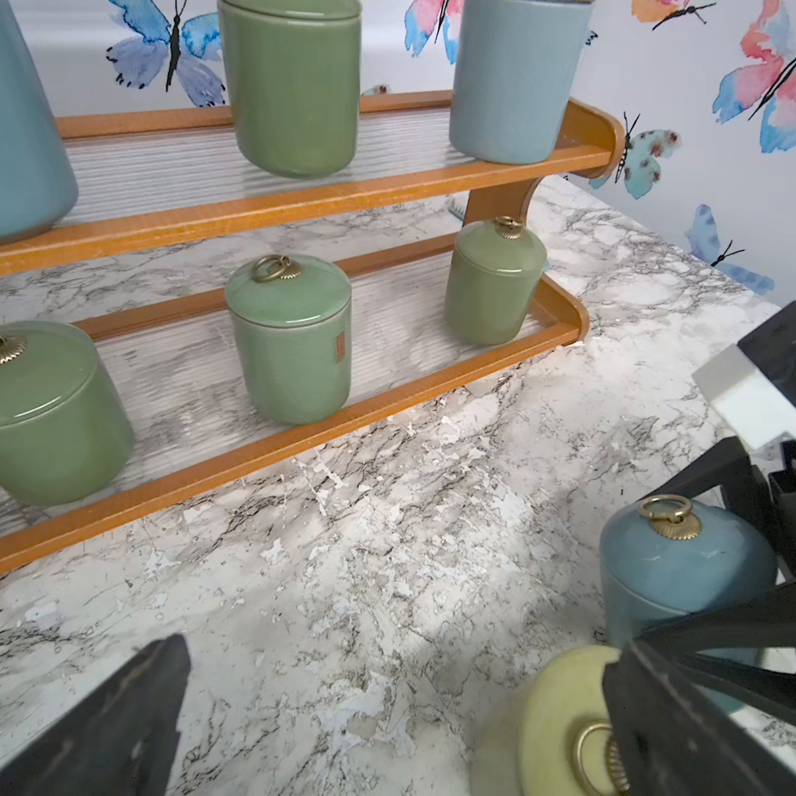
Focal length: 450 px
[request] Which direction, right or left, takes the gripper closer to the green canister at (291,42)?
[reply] left
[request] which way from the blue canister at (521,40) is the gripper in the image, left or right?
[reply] left
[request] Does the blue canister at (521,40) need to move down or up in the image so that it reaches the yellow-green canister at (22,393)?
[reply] down
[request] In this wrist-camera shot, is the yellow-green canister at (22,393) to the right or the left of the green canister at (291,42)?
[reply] left
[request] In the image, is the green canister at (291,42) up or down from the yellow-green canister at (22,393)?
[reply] up
